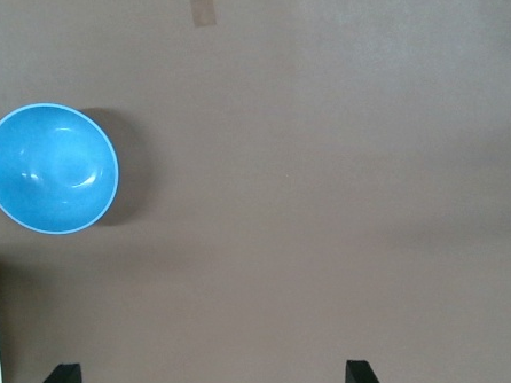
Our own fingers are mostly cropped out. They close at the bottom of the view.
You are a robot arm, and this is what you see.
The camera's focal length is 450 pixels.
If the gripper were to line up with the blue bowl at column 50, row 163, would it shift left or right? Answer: Going by the photo, left.
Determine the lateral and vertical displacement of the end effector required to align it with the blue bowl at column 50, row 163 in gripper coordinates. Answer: You'd move 204 millimeters to the left and 76 millimeters up.
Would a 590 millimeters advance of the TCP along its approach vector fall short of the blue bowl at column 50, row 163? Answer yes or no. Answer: no
